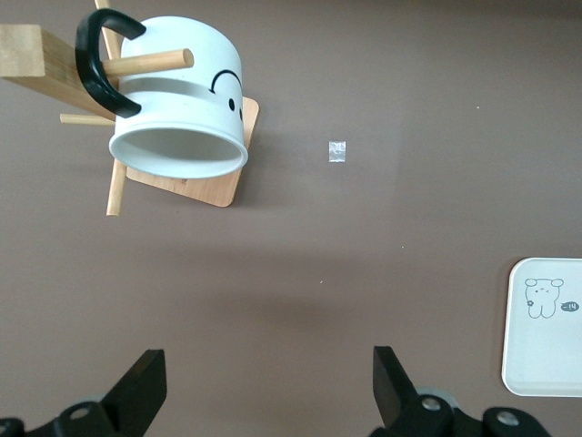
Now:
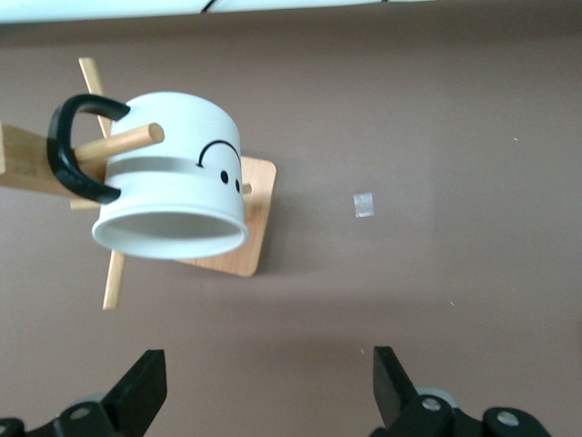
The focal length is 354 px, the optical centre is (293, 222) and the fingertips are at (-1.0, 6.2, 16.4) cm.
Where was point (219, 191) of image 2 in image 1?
[228, 117]
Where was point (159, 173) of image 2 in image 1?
[177, 94]
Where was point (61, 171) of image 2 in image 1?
[90, 81]
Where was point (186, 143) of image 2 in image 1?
[200, 69]
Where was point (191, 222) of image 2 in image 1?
[197, 144]
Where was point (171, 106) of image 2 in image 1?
[186, 31]
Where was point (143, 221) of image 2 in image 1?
[156, 138]
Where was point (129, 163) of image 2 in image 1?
[148, 82]
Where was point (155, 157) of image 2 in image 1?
[172, 79]
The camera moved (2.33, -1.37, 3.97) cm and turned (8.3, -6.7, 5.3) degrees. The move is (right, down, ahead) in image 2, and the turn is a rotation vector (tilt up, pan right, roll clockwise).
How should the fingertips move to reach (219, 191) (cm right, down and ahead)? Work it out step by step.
Same point in image 1: (228, 117)
Lens distortion: small
Corrected for the turn = (228, 117) rotated by (-8.3, 6.7, -5.3) degrees = (265, 176)
Disparity in x = 265 - 219 = 46 px
Pixels from centre = 265 - 293 = -28 px
Depth = (focal length · move right - pixels from centre · move ahead) / disparity = (354 · 2.33 - (-28) · 3.97) / 46 = (824.82 - (-111.16)) / 46 = 935.98 / 46 = 20.3 cm
Right of the camera = (x - centre x) · depth / focal length = (219 - 293) · 20.3 / 354 = -4.2 cm
Down from the camera = (y - centre y) · depth / focal length = (191 - 222) · 20.3 / 354 = -1.8 cm
Offset = (right, down, depth) - fingertips = (-4.2, -1.8, 20.3) - (-1.0, 6.2, 16.4) = (-3.2, -8.0, 3.9) cm
Between the fingers? no
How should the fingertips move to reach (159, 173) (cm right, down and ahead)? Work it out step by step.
Same point in image 1: (177, 94)
Lens distortion: small
Corrected for the turn = (177, 94) rotated by (-8.3, 6.7, -5.3) degrees = (217, 161)
Disparity in x = 217 - 159 = 58 px
Pixels from centre = 217 - 293 = -76 px
Depth = (focal length · move right - pixels from centre · move ahead) / disparity = (354 · 2.33 - (-76) · 3.97) / 58 = (824.82 - (-301.72)) / 58 = 1126.54 / 58 = 19.4 cm
Right of the camera = (x - centre x) · depth / focal length = (159 - 293) · 19.4 / 354 = -7.3 cm
Down from the camera = (y - centre y) · depth / focal length = (173 - 222) · 19.4 / 354 = -2.7 cm
Offset = (right, down, depth) - fingertips = (-7.3, -2.7, 19.4) - (-1.0, 6.2, 16.4) = (-6.3, -8.9, 3.0) cm
Between the fingers? no
